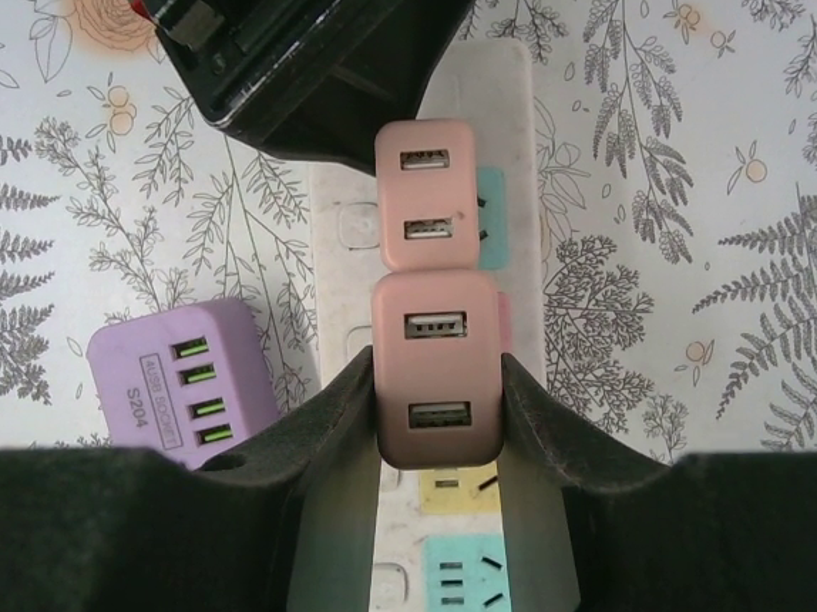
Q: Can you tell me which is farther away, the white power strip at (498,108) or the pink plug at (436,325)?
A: The white power strip
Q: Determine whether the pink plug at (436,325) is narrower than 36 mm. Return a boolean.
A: True
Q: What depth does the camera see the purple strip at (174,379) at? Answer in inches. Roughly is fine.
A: 8 in
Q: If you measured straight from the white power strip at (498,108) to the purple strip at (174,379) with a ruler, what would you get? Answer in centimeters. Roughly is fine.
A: 14 cm
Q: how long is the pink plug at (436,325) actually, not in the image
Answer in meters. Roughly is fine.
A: 0.04 m
